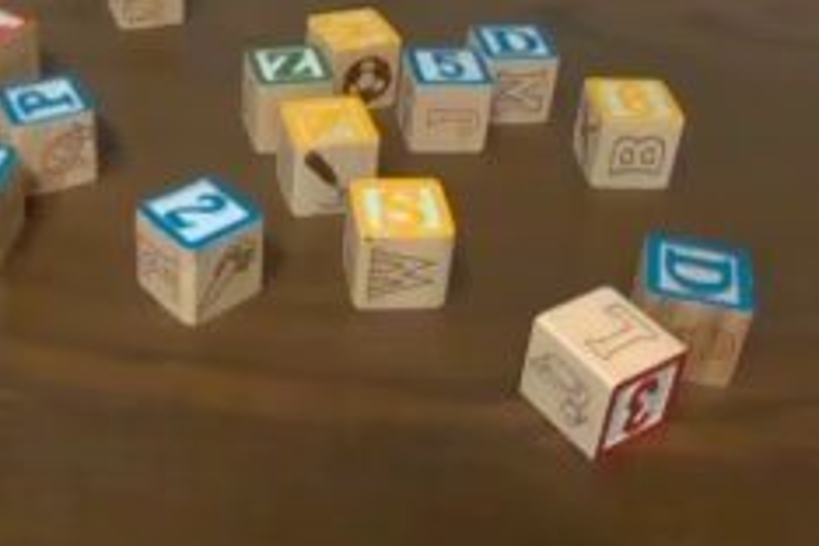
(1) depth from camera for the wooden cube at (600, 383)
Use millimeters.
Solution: 301
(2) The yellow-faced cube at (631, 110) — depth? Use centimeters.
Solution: 40.7
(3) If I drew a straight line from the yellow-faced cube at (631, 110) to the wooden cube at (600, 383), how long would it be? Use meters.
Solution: 0.136
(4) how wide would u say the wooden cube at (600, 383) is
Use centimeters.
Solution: 4.6
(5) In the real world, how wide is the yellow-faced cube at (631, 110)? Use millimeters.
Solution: 37
